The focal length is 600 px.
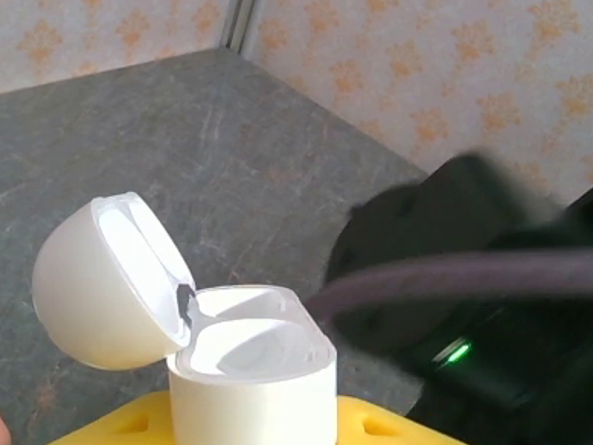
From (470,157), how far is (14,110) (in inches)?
22.32

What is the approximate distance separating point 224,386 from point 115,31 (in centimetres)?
76.9

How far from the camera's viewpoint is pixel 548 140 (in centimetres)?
74.9

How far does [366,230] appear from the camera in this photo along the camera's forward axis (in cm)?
19.7

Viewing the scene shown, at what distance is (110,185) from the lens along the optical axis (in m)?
0.570

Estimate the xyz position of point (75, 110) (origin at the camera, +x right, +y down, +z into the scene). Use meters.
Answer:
(-0.246, -0.125, 0.647)

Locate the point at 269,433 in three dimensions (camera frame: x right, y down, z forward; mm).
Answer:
(-3, 23, 66)

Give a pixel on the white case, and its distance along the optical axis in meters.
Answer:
(249, 407), 0.066 meters

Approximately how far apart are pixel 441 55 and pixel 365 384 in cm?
47.8

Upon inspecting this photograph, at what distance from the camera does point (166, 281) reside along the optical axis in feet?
0.240

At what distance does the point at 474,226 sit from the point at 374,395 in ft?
1.106

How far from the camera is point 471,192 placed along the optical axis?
0.565 ft

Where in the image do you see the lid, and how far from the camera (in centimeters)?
(108,282), 6.4 centimeters

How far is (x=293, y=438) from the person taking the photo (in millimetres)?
67

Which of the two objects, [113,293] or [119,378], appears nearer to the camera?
[113,293]

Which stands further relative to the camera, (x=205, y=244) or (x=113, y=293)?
(x=205, y=244)

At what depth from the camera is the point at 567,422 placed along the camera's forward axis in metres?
0.215

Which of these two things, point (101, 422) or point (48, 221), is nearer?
point (101, 422)

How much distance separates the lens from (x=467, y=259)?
6.43 inches
